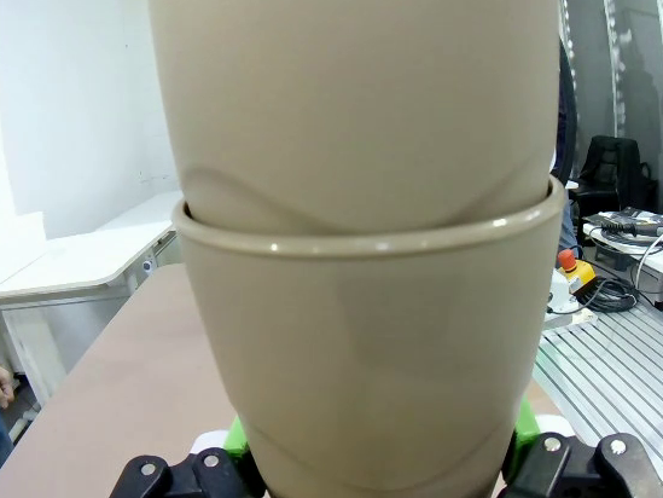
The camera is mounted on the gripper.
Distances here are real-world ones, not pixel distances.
What is the distance between point (123, 135) and point (429, 347), measured point to point? Roughly is fine. Reply in plain English.
Looks like 3166 mm.
I'm wondering how far point (294, 225) is from point (624, 32). Roughly is fine. Reply in plain English.
Best guess: 3503 mm.
Find the distance between point (226, 220) and point (616, 243). Roughly is fine. Reply in plain English.
roughly 1117 mm
Distance of point (294, 225) from the lens? Roughly is fine. Reply in plain English.
About 61 mm from the camera.
Give the depth of point (123, 135) relative to the camera. Roughly is fine. Reply in plain English.
Around 2755 mm.
